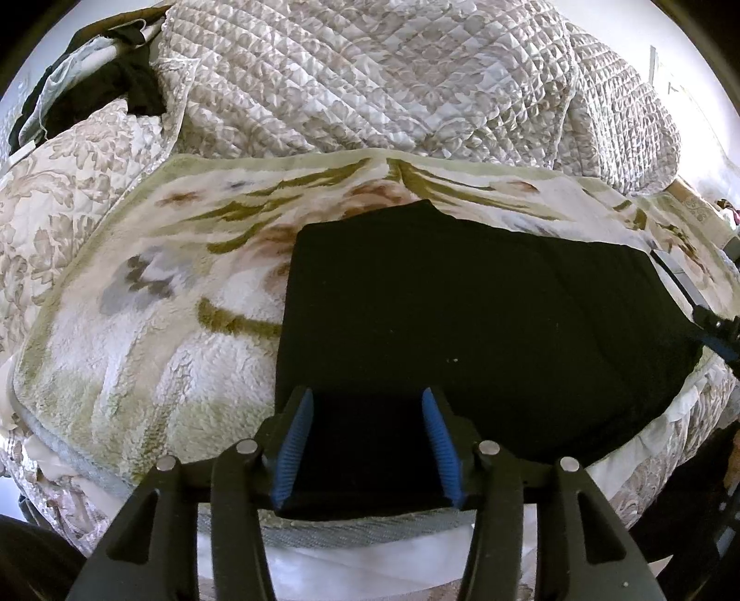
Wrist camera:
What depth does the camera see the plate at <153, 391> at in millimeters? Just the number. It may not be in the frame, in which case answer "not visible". not visible
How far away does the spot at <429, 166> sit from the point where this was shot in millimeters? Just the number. 391
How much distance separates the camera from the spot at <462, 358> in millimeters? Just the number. 138
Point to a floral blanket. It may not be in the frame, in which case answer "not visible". <153, 323>
